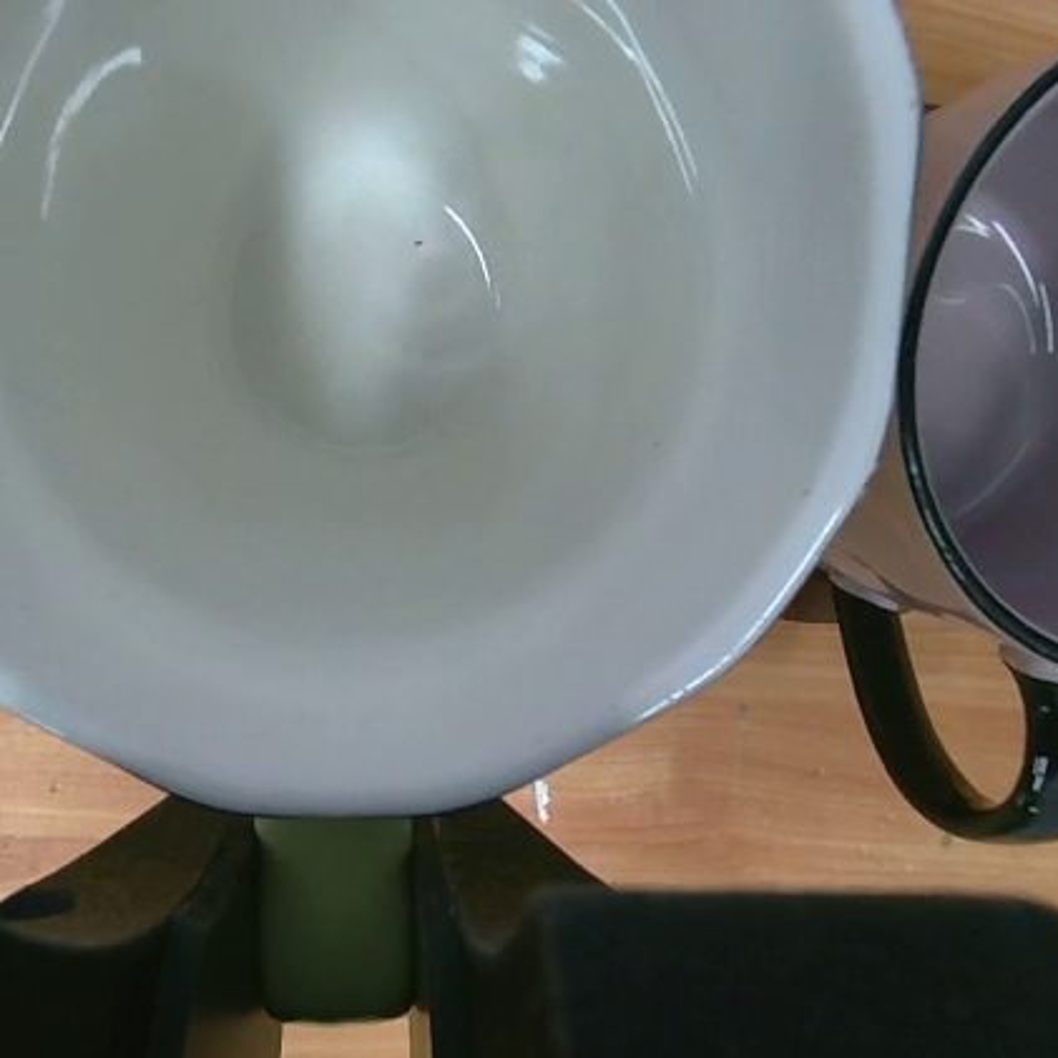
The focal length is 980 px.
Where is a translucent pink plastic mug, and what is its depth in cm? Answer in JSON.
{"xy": [1031, 513], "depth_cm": 19.5}
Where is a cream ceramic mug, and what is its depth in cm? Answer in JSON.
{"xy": [332, 400], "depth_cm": 11.1}
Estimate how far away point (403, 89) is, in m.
0.098
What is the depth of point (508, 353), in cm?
10.9
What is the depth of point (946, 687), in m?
0.236
